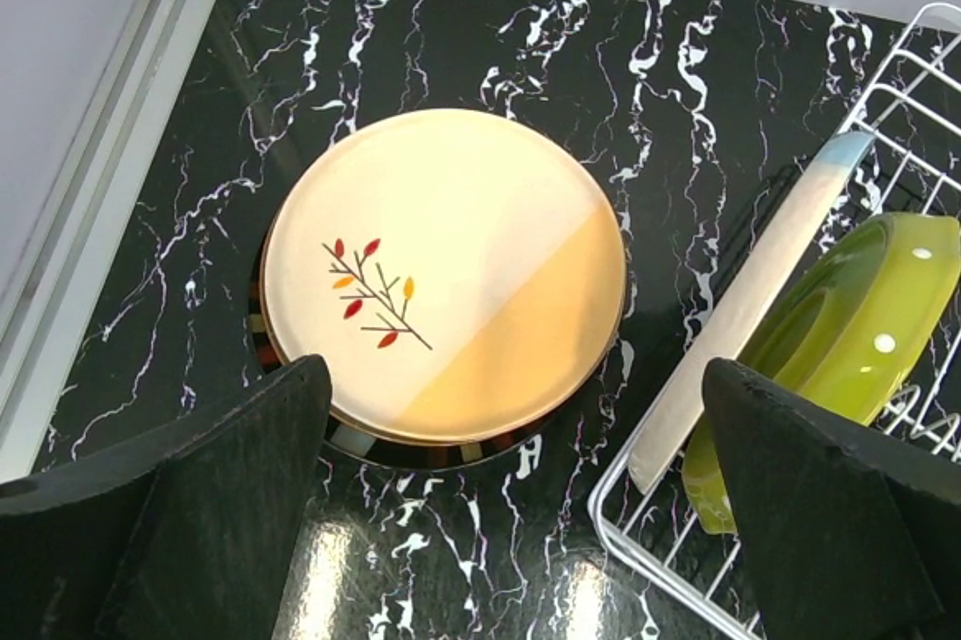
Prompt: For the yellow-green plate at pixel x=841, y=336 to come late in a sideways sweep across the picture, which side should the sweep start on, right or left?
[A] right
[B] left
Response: [B]

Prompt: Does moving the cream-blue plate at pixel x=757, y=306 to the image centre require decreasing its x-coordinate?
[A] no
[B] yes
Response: [B]

